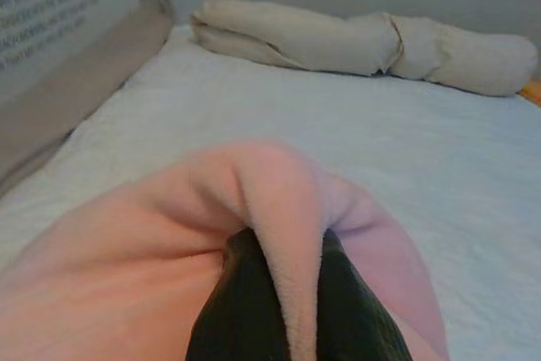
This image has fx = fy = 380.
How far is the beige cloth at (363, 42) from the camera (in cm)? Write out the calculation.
Physical size: about 14.9 cm
Opposite edges: (359, 74), (367, 15)
Size in the image = sqrt((367 - 359)^2 + (74 - 15)^2) = 60 px
Distance from the camera = focal length * physical size / size in the image = 380 * 14.9 / 60 = 94.4 cm
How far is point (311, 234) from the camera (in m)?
0.072
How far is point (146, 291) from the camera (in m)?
0.100
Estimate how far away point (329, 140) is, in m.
0.639
